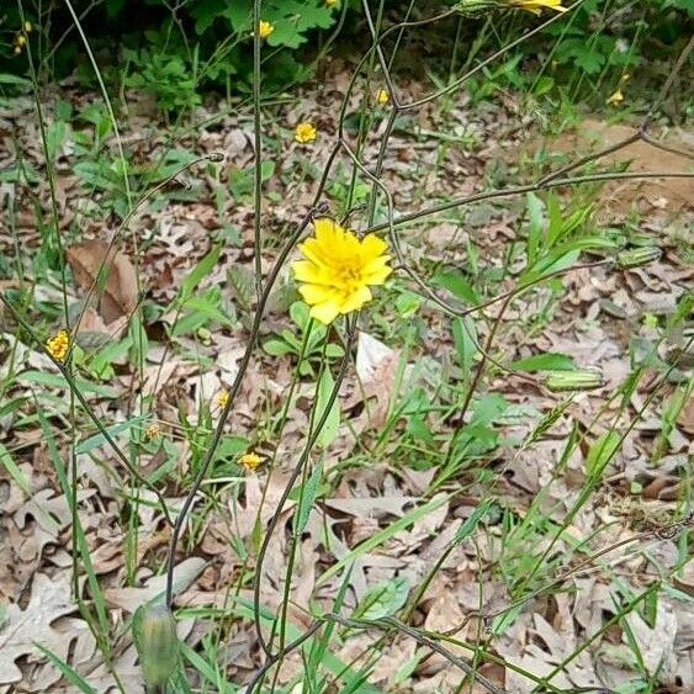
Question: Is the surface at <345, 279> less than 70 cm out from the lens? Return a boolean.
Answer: true

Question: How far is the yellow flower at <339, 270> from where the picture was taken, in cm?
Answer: about 38.1 cm

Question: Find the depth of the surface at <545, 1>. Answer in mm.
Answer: about 397 mm

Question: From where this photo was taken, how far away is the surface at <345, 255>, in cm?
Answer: about 38.1 cm

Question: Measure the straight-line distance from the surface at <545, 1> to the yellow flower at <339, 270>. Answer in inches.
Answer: about 4.2 in

